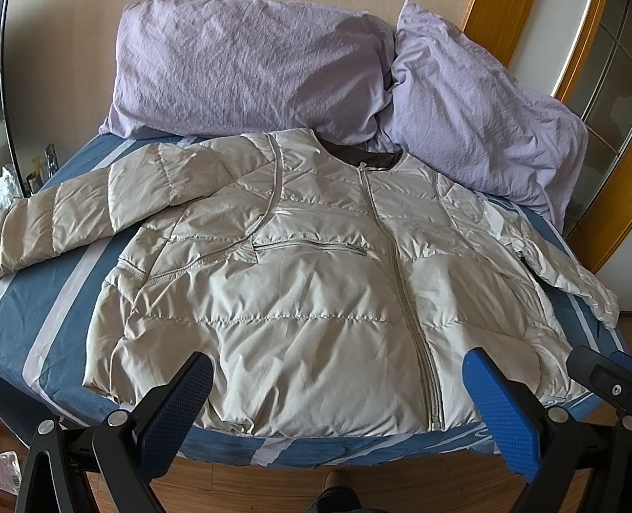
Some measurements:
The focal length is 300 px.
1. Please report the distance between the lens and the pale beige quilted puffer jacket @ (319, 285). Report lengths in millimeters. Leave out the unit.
263
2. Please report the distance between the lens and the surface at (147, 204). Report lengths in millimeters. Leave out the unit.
329
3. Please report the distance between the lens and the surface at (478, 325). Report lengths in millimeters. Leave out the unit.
275
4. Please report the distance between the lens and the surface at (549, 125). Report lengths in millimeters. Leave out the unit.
531
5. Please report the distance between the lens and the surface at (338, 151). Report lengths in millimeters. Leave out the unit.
560
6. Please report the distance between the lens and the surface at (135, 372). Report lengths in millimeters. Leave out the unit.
190
